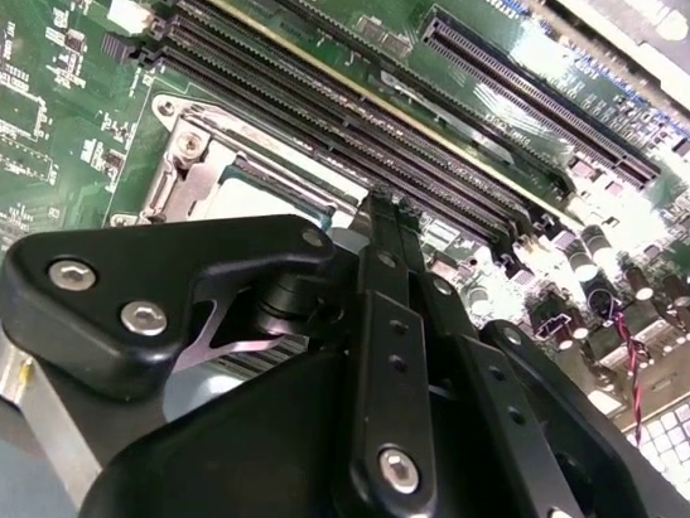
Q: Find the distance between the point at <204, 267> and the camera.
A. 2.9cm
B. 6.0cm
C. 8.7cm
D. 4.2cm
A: C
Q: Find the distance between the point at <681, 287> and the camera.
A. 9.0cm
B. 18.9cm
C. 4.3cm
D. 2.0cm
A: B
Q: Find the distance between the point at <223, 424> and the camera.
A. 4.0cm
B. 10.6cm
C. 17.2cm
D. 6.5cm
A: D
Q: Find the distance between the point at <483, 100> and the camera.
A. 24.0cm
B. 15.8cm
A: B
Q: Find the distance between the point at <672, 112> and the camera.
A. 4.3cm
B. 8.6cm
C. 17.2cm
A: B
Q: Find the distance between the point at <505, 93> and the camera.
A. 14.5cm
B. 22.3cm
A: A
